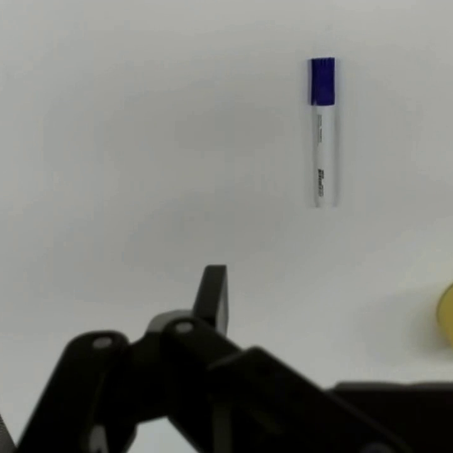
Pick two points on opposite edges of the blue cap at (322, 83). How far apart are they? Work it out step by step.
Actual span ≈ 3.7 cm
Edge pixels: (322, 58), (322, 105)
Span in pixels = 105 − 58 = 47 px
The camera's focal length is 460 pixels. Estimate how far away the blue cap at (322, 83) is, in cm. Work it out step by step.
Distance from the camera = focal length × actual span ÷ span in pixels = 460 × 3.7 ÷ 47 = 36.2 cm
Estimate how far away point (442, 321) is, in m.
0.478
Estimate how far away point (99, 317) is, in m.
0.461
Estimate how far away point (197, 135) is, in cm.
39.7
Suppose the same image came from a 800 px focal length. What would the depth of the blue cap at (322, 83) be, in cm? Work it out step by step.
Distance from the camera = focal length × actual span ÷ span in pixels = 800 × 3.7 ÷ 47 = 63.0 cm
